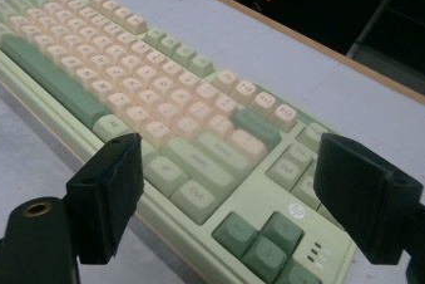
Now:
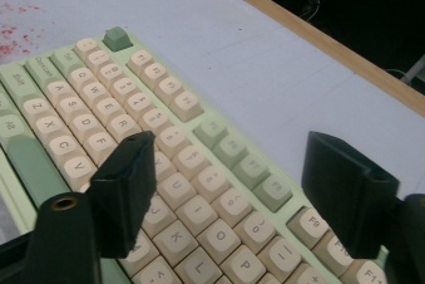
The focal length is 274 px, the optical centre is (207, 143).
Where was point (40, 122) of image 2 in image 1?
[25, 27]
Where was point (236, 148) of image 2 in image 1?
[173, 43]
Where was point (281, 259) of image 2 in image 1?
[204, 92]
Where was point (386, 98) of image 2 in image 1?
[297, 43]
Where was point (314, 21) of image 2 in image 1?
hidden
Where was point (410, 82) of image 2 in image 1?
hidden
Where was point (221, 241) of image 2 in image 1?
[163, 86]
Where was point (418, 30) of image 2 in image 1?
[343, 28]
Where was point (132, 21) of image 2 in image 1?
out of view
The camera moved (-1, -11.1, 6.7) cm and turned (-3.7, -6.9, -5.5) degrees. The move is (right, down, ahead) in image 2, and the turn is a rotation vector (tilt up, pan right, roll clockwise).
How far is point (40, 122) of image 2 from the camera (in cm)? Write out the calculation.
Same point in image 1: (25, 27)
Lens distortion: small
Without the rotation = (25, 27) rotated by (3.7, 6.9, 5.5) degrees = (77, -1)
Shift in y = -1 − 122 = -123 px
Pixels from centre = -1 − 143 = -144 px
Depth = (focal length × move down − pixels from centre × move ahead) / shift = (274 × (-11.1) − (-144) × 6.7) / (-123) = (-3041.4 − (-964.8)) / (-123) = -2076.6 / (-123) = 16.9 cm
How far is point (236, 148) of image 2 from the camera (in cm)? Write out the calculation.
Same point in image 1: (173, 43)
Lens distortion: small
Without the rotation = (173, 43) rotated by (3.7, 6.9, 5.5) degrees = (216, 22)
Shift in y = 22 − 148 = -126 px
Pixels from centre = 22 − 143 = -121 px
Depth = (focal length × move down − pixels from centre × move ahead) / shift = (274 × (-11.1) − (-121) × 6.7) / (-126) = (-3041.4 − (-810.7)) / (-126) = -2230.7 / (-126) = 17.7 cm
